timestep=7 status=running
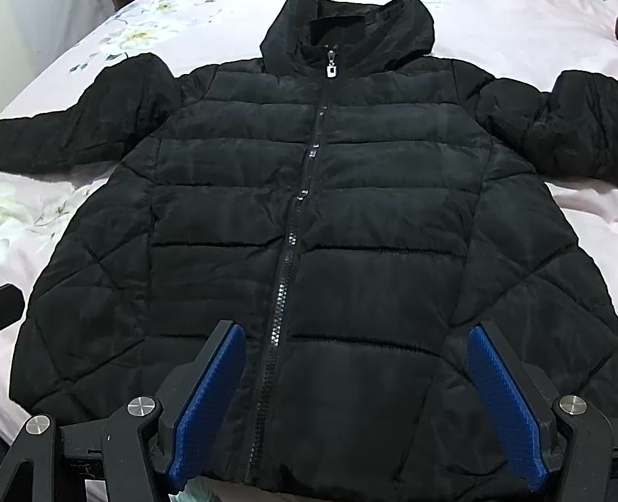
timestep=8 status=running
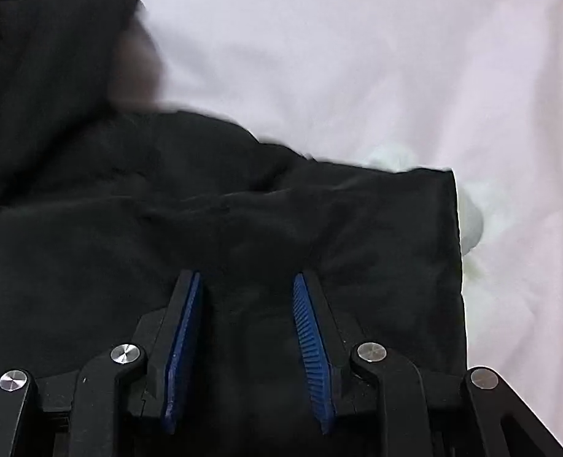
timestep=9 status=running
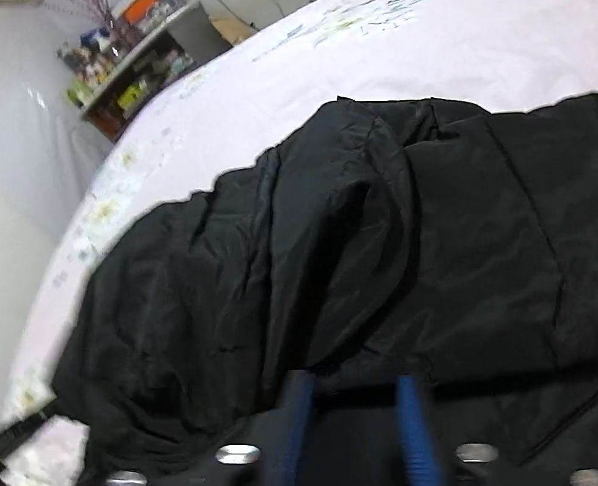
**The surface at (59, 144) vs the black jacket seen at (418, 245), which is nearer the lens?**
The black jacket seen at (418, 245).

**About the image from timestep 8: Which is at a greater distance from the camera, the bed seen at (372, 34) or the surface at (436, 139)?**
The bed seen at (372, 34).

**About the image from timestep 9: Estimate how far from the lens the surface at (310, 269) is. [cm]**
18.0 centimetres.

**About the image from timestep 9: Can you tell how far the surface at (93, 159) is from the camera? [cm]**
165.4 centimetres.

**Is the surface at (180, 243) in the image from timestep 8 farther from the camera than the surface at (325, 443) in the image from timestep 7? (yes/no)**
No.

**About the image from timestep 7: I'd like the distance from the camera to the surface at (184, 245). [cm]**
31.9 centimetres.

